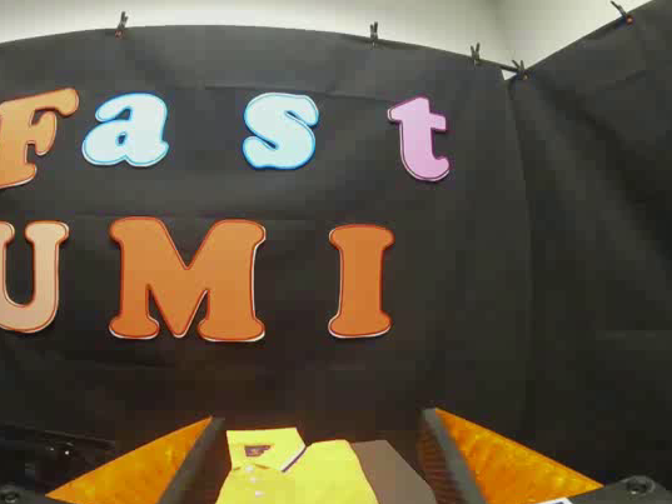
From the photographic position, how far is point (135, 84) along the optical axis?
1.004 meters

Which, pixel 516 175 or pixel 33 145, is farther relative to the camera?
pixel 516 175

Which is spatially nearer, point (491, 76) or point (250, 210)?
point (250, 210)

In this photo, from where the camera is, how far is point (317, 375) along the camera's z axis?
1.009 meters

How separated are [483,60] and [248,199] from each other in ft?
3.692

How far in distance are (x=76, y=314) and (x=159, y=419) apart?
1.217ft

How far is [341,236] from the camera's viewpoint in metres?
1.082

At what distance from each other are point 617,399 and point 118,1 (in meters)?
2.460

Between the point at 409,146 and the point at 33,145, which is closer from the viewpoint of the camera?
the point at 33,145

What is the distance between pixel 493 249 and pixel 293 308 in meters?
0.646

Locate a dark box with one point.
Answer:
(16, 447)

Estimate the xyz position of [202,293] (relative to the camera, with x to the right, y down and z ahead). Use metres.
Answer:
(-0.329, 0.118, 0.953)

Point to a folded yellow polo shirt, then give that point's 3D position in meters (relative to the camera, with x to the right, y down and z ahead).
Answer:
(280, 503), at (-0.061, 0.334, 0.375)

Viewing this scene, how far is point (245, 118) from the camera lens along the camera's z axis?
1.078 meters

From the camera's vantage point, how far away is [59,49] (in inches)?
37.08

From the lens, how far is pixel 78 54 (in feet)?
3.146

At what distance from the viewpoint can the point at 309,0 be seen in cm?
148.4

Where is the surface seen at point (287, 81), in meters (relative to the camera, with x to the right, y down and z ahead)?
(-0.149, -0.605, 1.143)

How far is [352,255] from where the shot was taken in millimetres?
1081
